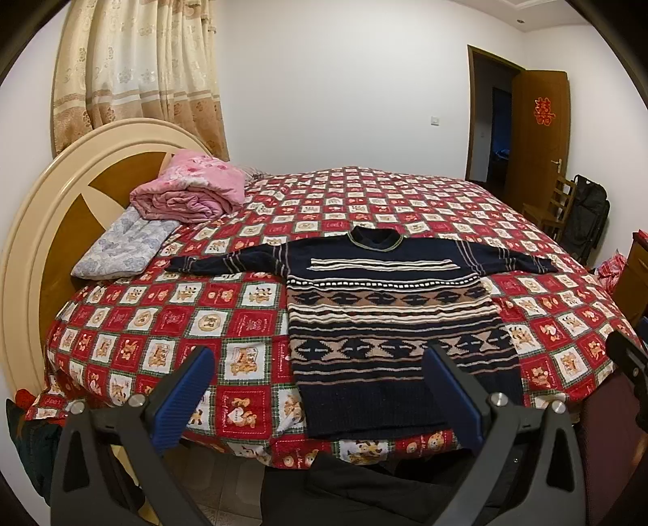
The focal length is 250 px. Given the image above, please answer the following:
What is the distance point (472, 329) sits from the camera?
407 millimetres

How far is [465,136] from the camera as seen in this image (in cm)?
200.3

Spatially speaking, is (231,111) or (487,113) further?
(487,113)

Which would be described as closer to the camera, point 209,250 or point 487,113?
point 209,250

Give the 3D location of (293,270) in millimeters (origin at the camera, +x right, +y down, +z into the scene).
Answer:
(-57, -12, 596)

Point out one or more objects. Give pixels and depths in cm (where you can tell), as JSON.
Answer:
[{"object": "patterned navy sweater", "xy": [389, 320], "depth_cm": 44.8}, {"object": "headboard", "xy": [48, 227]}, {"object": "folded pink quilt", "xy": [190, 190], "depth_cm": 88.1}, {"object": "checkered bed", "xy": [162, 324], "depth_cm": 46.0}]

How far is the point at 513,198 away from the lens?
222.9 centimetres

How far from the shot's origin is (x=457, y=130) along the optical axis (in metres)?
1.974

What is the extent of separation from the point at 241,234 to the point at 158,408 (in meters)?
0.784

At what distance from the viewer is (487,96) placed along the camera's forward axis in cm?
269.0

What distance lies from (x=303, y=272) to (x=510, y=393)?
1.671ft

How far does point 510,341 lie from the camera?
35.6 centimetres

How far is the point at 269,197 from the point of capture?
1.104m

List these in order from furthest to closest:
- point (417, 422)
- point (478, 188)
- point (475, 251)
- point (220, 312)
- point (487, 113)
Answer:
1. point (487, 113)
2. point (478, 188)
3. point (475, 251)
4. point (220, 312)
5. point (417, 422)

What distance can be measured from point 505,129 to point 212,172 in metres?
4.672

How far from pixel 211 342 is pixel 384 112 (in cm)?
240.4

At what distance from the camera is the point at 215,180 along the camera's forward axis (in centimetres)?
93.3

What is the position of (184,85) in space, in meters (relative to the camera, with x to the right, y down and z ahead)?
(-0.850, -1.220, 1.063)
